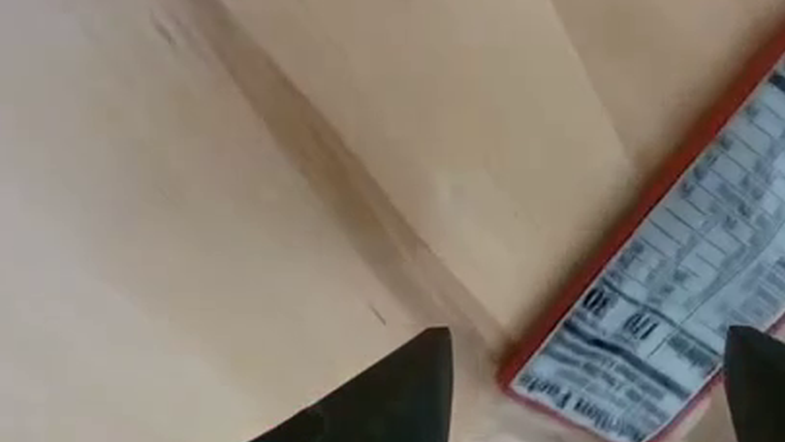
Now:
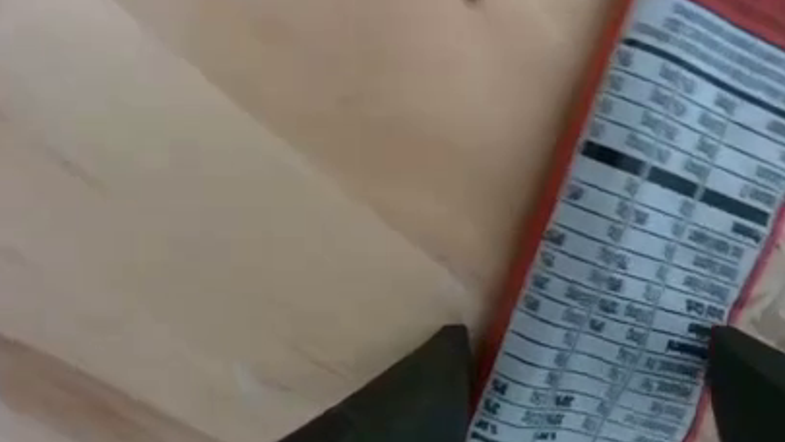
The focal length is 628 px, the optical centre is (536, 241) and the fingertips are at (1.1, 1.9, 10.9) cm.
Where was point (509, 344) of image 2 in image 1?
[656, 215]
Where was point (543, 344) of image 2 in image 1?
[685, 222]
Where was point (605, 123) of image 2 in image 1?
out of view
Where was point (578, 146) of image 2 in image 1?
[769, 73]
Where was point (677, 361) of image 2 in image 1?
[778, 275]
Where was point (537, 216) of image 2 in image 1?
[719, 120]
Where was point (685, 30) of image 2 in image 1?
out of view
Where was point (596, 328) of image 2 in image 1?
[729, 224]
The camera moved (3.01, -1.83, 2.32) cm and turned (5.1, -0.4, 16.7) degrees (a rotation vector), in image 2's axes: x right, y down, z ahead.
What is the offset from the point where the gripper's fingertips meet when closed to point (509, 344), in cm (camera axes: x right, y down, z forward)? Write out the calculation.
Match in image 1: (656, 215)
Lens distortion: small
Corrected for the turn = (656, 215) rotated by (-5.1, 0.4, -16.7) degrees = (656, 236)
Parallax in x = 656 - 509 = 147 px
Pixels from centre = 656 - 536 = 120 px
Depth = (focal length * move right - pixels from centre * move ahead) / parallax = (628 * 3.01 - 120 * 2.32) / 147 = (1890.28 - 278.4) / 147 = 1611.88 / 147 = 11.0 cm
Right of the camera = (x - centre x) * depth / focal length = (509 - 536) * 11.0 / 628 = -0.5 cm
Down from the camera = (y - centre y) * depth / focal length = (344 - 241) * 11.0 / 628 = 1.8 cm
From the fingertips = (right, down, depth) - fingertips = (-0.5, 1.8, 11.0) - (1.1, 1.9, 10.9) = (-1.6, -0.1, 0.1) cm
Between the fingers? yes
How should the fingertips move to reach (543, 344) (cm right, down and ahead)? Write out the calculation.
Match in image 1: (685, 222)
Lens distortion: small
Corrected for the turn = (685, 222) rotated by (-5.1, 0.4, -16.7) degrees = (686, 234)
Parallax in x = 686 - 543 = 143 px
Pixels from centre = 686 - 536 = 150 px
Depth = (focal length * move right - pixels from centre * move ahead) / parallax = (628 * 3.01 - 150 * 2.32) / 143 = (1890.28 - 348) / 143 = 1542.28 / 143 = 10.8 cm
Right of the camera = (x - centre x) * depth / focal length = (543 - 536) * 10.8 / 628 = 0.1 cm
Down from the camera = (y - centre y) * depth / focal length = (344 - 241) * 10.8 / 628 = 1.8 cm
From the fingertips = (right, down, depth) - fingertips = (0.1, 1.8, 10.8) - (1.1, 1.9, 10.9) = (-1.0, -0.1, -0.1) cm
Between the fingers? yes
